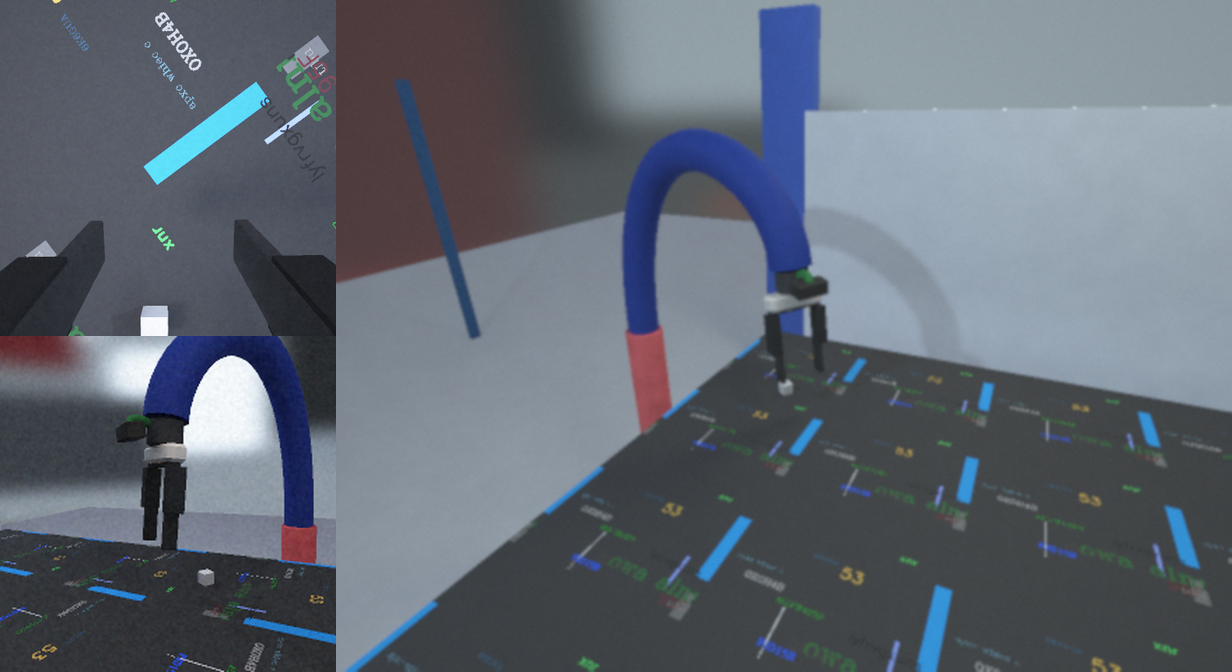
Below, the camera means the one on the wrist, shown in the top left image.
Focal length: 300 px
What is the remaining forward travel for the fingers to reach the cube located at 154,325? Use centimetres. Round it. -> about 5 centimetres
